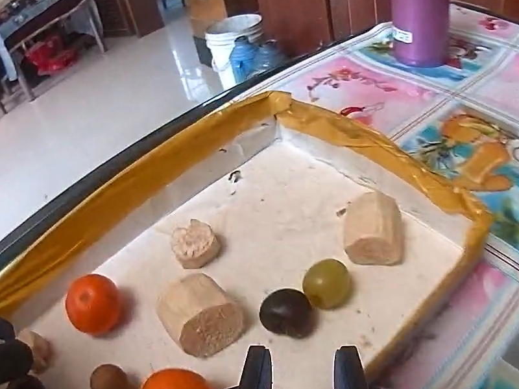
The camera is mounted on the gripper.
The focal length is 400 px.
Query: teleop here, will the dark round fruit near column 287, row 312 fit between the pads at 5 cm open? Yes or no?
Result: Yes
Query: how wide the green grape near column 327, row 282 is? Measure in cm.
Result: 2.4 cm
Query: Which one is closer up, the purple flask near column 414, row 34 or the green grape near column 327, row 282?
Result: The green grape
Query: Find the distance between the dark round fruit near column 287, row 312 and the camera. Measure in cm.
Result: 19.3 cm
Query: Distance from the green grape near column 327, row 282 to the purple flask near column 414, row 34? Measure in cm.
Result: 30.2 cm
